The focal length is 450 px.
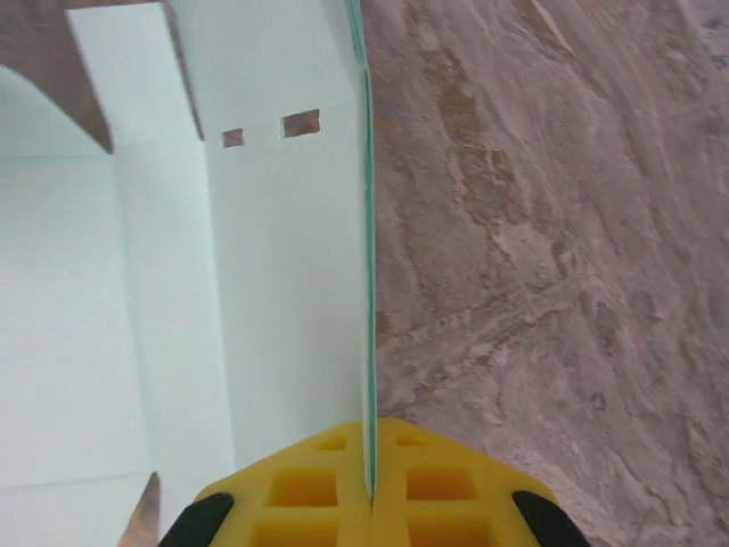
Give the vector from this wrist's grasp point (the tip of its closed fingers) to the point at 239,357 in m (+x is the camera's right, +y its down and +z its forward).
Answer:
(-0.055, 0.000, 0.096)

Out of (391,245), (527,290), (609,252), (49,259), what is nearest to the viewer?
(49,259)

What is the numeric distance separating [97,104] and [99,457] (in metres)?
0.16

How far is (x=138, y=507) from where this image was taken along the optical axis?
194mm

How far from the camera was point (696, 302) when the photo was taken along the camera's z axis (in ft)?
1.12

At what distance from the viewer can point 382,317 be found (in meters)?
0.26

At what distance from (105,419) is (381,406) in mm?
140

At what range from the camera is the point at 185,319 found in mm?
189

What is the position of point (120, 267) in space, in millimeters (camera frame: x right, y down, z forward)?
(-102, -3, 184)

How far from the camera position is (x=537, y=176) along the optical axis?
0.968 ft

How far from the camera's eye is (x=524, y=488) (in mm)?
64

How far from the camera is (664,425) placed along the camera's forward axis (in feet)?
1.08

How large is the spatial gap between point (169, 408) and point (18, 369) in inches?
2.43

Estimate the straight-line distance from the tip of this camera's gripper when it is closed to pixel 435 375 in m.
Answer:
0.18

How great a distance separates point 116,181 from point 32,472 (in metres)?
0.13

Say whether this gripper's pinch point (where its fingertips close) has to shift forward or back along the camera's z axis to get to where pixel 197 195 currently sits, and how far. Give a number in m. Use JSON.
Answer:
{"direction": "forward", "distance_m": 0.088}

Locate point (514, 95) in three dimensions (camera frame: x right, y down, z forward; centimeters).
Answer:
(9.7, -11.7, 28.9)

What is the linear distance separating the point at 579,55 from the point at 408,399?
262 millimetres

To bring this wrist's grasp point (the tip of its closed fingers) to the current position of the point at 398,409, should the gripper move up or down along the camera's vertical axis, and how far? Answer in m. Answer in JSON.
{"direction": "down", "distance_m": 0.045}

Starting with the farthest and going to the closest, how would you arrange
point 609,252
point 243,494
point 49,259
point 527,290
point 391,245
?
1. point 609,252
2. point 527,290
3. point 391,245
4. point 49,259
5. point 243,494

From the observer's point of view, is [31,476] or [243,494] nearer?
[243,494]

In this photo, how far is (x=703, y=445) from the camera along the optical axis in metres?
0.34

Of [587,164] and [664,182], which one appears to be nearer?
[587,164]

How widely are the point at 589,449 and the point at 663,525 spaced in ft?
0.31

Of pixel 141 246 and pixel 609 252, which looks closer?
pixel 141 246

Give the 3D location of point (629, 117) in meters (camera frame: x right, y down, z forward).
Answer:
(0.192, -0.114, 0.321)

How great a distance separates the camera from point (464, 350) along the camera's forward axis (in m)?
0.28
